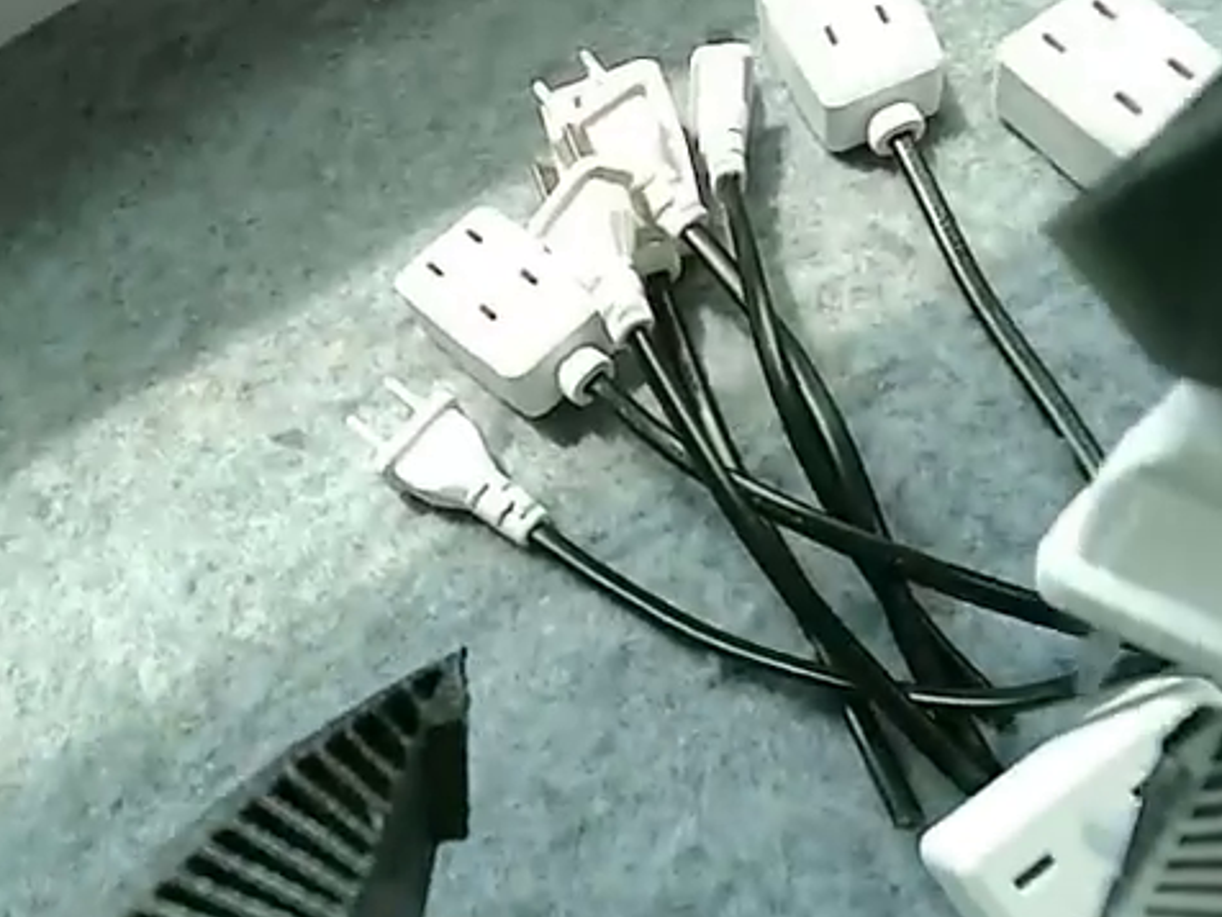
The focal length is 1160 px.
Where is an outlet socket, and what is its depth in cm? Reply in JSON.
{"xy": [504, 306], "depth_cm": 24.9}
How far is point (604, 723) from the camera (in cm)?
22.1
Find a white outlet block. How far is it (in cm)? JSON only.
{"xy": [1038, 859], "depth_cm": 16.7}
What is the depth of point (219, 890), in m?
0.091
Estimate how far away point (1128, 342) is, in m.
0.225
